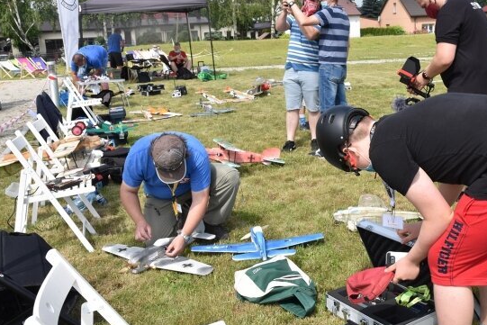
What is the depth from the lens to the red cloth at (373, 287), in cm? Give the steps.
Opposite edges: (346, 289), (394, 275)
Actual size across the line of sight ≈ 25.5 cm
Apparent size = √((394 − 346)² + (289 − 275)²) = 50 px
Focal length ≈ 510 px
Distance from the camera = focal length × actual size ÷ apparent size = 510 × 25.5 ÷ 50 = 260.1 cm
